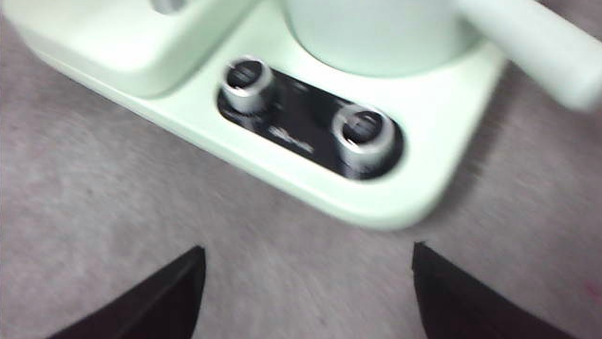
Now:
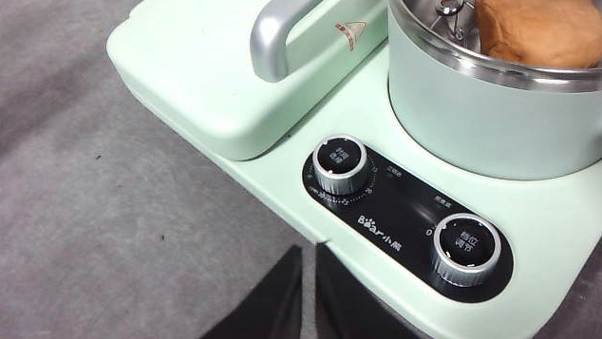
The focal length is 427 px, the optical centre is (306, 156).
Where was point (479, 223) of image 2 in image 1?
[373, 112]
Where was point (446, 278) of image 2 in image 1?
[354, 167]
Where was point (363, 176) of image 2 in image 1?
[271, 92]
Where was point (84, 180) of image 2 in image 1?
[2, 153]
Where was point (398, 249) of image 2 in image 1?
[310, 151]
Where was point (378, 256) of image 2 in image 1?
[294, 161]
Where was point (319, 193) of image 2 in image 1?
[234, 115]
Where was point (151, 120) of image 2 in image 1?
[64, 86]
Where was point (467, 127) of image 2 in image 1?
[353, 28]
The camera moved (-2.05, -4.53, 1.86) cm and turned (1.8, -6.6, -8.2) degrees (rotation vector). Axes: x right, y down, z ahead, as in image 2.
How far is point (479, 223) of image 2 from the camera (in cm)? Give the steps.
Match in image 1: (373, 112)
Lens distortion: small
With the camera's turn undone = (373, 112) rotated by (-1.8, 6.6, 8.2) degrees = (429, 138)
Parallax in y = 138 - 223 = -85 px
Pixels from centre = 138 - 156 = -18 px
Depth = (focal length * move down - pixels from centre * move ahead) / parallax = (427 * (-4.53) - (-18) * 1.86) / (-85) = (-1934.31 - (-33.48)) / (-85) = -1900.83 / (-85) = 22.4 cm
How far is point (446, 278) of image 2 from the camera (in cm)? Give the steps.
Match in image 1: (354, 167)
Lens distortion: small
With the camera's turn undone = (354, 167) rotated by (-1.8, 6.6, 8.2) degrees = (402, 191)
Parallax in y = 191 - 278 = -87 px
Pixels from centre = 191 - 156 = 35 px
Depth = (focal length * move down - pixels from centre * move ahead) / parallax = (427 * (-4.53) - 35 * 1.86) / (-87) = (-1934.31 - 65.1) / (-87) = -1999.41 / (-87) = 23.0 cm
